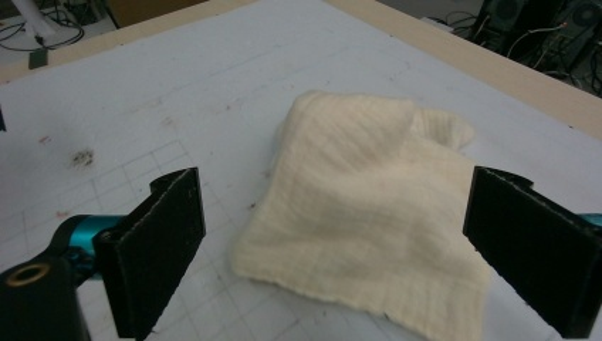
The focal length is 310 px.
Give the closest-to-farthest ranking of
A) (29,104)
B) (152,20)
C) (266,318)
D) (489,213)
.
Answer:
(489,213), (266,318), (29,104), (152,20)

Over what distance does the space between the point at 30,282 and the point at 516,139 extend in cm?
29.0

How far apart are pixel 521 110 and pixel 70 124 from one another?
0.402 metres

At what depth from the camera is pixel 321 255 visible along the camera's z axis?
0.187 meters

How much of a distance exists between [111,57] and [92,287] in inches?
11.19

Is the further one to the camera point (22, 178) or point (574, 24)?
point (574, 24)

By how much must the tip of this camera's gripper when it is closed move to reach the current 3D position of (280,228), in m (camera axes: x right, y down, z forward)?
(-0.021, 0.030, 0.081)

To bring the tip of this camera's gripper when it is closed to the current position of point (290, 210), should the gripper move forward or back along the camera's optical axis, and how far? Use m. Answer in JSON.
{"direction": "forward", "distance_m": 0.079}

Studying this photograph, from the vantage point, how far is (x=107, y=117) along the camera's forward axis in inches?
11.27

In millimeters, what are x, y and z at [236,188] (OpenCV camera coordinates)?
(-47, 13, 224)

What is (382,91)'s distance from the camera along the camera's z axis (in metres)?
0.289

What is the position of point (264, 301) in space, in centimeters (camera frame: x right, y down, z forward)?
(-2.0, 7.3, 17.1)

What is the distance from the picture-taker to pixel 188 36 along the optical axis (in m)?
0.383

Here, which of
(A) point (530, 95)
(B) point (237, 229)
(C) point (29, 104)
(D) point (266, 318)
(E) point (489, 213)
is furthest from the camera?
(C) point (29, 104)

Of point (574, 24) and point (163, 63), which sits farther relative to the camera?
point (574, 24)

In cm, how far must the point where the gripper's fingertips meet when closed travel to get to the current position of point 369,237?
8.7

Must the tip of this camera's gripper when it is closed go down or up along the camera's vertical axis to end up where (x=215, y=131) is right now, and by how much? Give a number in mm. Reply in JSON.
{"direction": "up", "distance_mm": 40}

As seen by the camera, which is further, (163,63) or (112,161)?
(163,63)

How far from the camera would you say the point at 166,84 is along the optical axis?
0.316 meters

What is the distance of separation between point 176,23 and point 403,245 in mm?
403

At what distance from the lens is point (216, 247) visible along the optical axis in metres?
0.194

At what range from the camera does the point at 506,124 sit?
0.253 m

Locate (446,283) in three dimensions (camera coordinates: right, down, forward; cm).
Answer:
(8.2, 6.4, 17.3)

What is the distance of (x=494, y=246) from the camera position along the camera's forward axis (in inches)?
3.37

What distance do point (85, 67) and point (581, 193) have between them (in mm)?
472

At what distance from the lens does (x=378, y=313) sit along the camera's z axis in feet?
0.539

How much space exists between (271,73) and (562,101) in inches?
10.52
